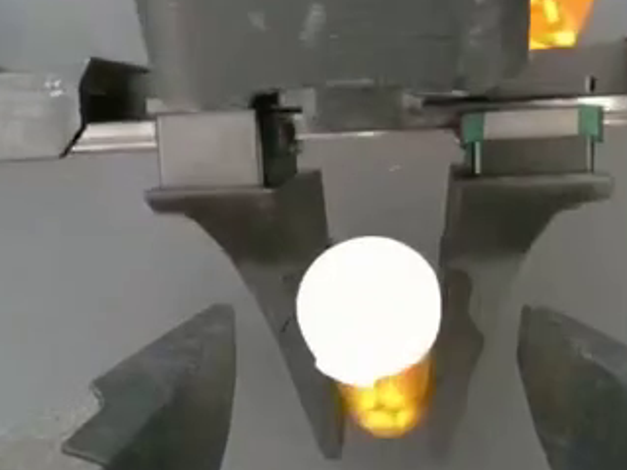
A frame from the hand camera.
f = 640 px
The width of the white cap located at 370,293 is 27 millimetres.
